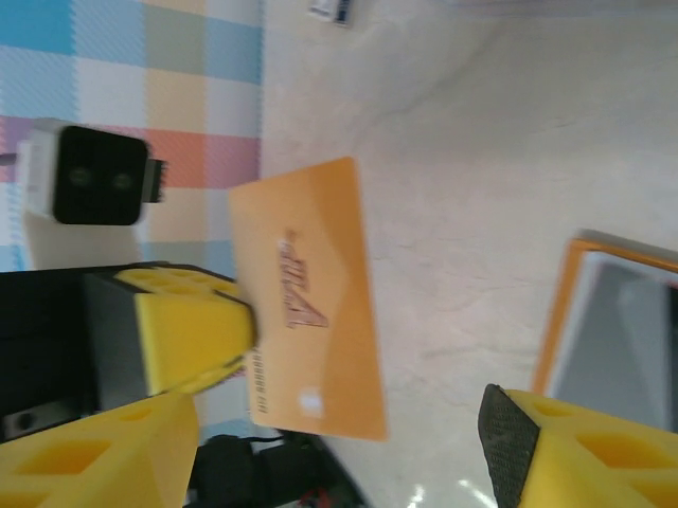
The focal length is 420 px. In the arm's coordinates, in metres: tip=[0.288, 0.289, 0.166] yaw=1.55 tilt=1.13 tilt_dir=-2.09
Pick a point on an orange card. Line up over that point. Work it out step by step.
Orange card: at (308, 308)
Spot straight below the gripper: (669, 338)
Offset right in the picture ≈ -0.039 m
Offset up in the picture ≈ 0.018 m
Picture right, in the arm's axes = (cos(yaw), sin(yaw)) = (cos(1.55), sin(1.55)) = (0.021, 1.000)
Picture up, in the arm's axes = (-sin(yaw), cos(yaw)) = (-1.000, 0.021)
Move = offset right × picture right + offset up × picture up = -0.039 × (0.021, 1.000) + 0.018 × (-1.000, 0.021) = (-0.019, -0.039) m
New position = tip + move = (0.288, 0.289) + (-0.019, -0.039) = (0.269, 0.250) m
Distance to move = √((-0.019)² + (-0.039)²) = 0.043 m
Lined up already (within 0.02 m)? 0.043 ≥ 0.02, so no
